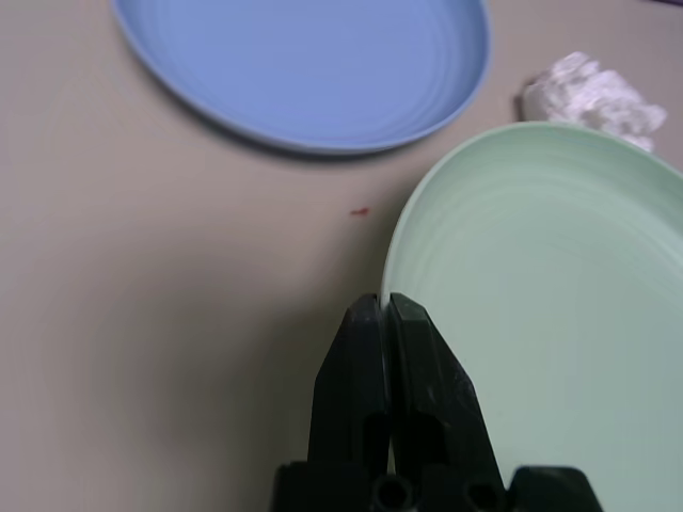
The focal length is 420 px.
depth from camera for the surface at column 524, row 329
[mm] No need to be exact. 159 mm
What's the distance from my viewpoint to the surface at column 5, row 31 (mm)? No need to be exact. 186 mm
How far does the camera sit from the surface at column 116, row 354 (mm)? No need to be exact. 152 mm
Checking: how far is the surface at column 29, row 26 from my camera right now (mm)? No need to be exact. 189 mm
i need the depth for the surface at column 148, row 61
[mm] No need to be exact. 173 mm
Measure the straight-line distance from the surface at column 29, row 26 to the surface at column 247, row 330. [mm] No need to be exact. 173 mm
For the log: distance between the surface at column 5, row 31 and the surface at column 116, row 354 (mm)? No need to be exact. 157 mm
